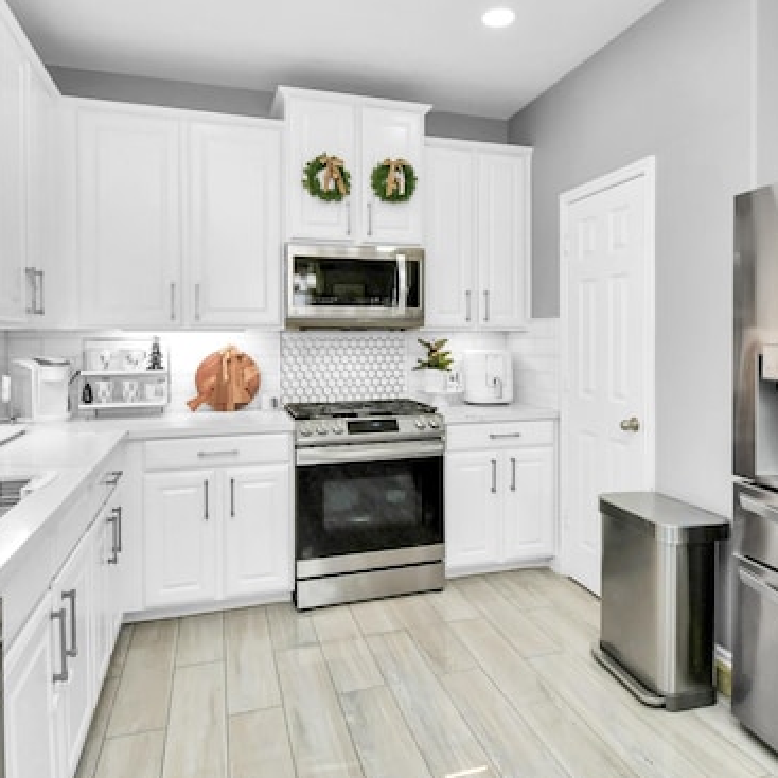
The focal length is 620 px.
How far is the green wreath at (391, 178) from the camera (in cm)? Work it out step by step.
Endpoints: (370, 178), (418, 178)
Physical span: about 26.4 cm
Span in the image = 418 - 370 = 48 px
Distance from the camera = focal length * physical span / span in the image = 620 * 26.4 / 48 = 341.0 cm
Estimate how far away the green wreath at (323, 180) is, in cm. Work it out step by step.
Endpoints: (301, 177), (351, 177)
Physical span: about 26.2 cm
Span in the image = 351 - 301 = 50 px
Distance from the camera = focal length * physical span / span in the image = 620 * 26.2 / 50 = 324.9 cm
